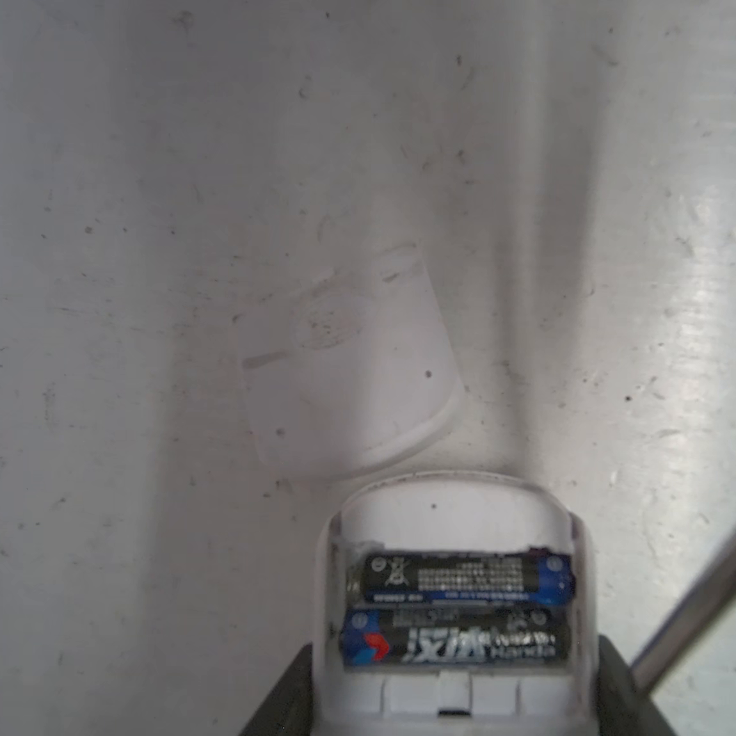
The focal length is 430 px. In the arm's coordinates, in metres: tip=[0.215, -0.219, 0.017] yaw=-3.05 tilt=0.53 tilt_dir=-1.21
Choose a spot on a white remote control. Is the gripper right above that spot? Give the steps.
White remote control: pixel (454, 724)
Going straight down, the gripper lands at: (429, 664)
Offset right in the image ≈ 0.007 m
Offset up in the image ≈ 0.001 m
Image right, in the arm's axes = (cos(yaw), sin(yaw)) = (cos(-3.05), sin(-3.05)) = (-0.996, -0.091)
Image up, in the arm's axes = (-sin(yaw), cos(yaw)) = (0.091, -0.996)
Move = offset right × image right + offset up × image up = 0.007 × (-0.996, -0.091) + 0.001 × (0.091, -0.996) = (-0.007, -0.002) m
Target = tip + move = (0.215, -0.219) + (-0.007, -0.002) = (0.208, -0.221) m
Distance to move = √((-0.007)² + (-0.002)²) = 0.007 m
Lined up (within 0.02 m)? 0.007 < 0.02, so yes
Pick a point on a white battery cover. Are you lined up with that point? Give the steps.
White battery cover: pixel (348, 379)
Going straight down, the gripper lands at: (429, 664)
Offset right in the image ≈ -0.019 m
Offset up in the image ≈ 0.059 m
Image right, in the arm's axes = (cos(yaw), sin(yaw)) = (cos(-3.05), sin(-3.05)) = (-0.996, -0.091)
Image up, in the arm's axes = (-sin(yaw), cos(yaw)) = (0.091, -0.996)
Move = offset right × image right + offset up × image up = -0.019 × (-0.996, -0.091) + 0.059 × (0.091, -0.996) = (0.024, -0.057) m
Target = tip + move = (0.215, -0.219) + (0.024, -0.057) = (0.239, -0.276) m
Distance to move = √(0.024² + (-0.057)²) = 0.062 m
Lined up (within 0.02 m)? 0.062 ≥ 0.02, so no
